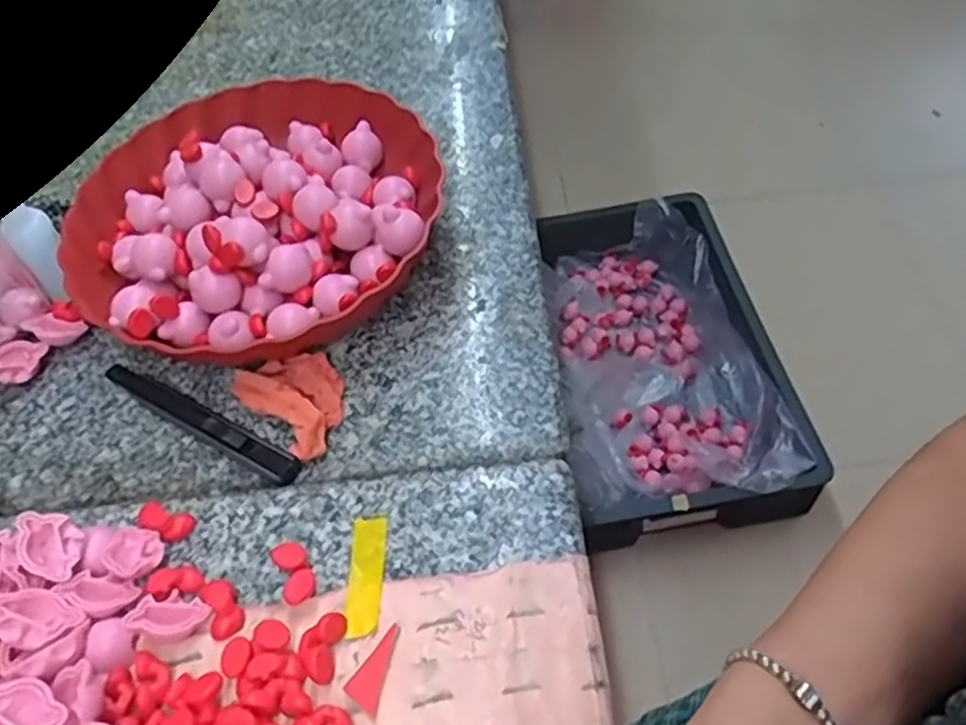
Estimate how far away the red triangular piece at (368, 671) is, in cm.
34.5
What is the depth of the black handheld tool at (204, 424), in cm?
44.3
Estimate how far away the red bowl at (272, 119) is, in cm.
50.3
